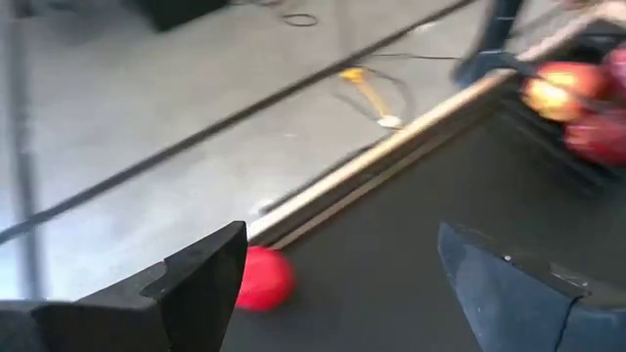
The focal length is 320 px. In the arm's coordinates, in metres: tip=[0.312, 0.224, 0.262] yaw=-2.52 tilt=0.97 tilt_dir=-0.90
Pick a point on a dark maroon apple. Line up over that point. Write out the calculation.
Dark maroon apple: pixel (597, 132)
Spot straight below the gripper: (343, 345)
Gap right in the picture ≈ 0.312 m
Gap up in the picture ≈ 0.213 m
Picture right, in the arm's axes = (cos(yaw), sin(yaw)) = (cos(-2.52), sin(-2.52)) = (-0.813, -0.582)
Picture up, in the arm's axes = (-sin(yaw), cos(yaw)) = (0.582, -0.813)
Move = gap right * picture right + gap up * picture up = 0.312 * (-0.813, -0.582) + 0.213 * (0.582, -0.813) = (-0.130, -0.355) m
Target = tip + move = (0.312, 0.224) + (-0.130, -0.355) = (0.182, -0.131) m
Length of the move = sqrt((-0.130)^2 + (-0.355)^2) = 0.378 m
Lined up before the move (within 0.02 m)? 0.378 >= 0.02, so no
